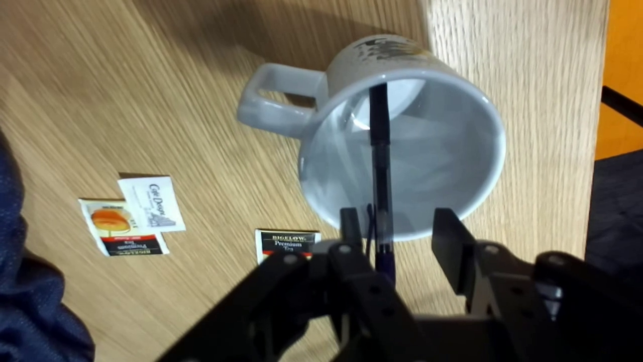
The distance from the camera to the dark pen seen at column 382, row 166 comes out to 0.182 metres.
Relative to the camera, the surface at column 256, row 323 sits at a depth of 0.090 metres.
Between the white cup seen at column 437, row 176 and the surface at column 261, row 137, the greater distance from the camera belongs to the surface at column 261, row 137.
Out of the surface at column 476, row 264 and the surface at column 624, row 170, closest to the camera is the surface at column 476, row 264.
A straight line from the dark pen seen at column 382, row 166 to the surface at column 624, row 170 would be 1.357 metres long.
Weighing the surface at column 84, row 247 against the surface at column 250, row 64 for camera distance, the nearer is the surface at column 250, row 64.
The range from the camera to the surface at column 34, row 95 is 0.235 metres.
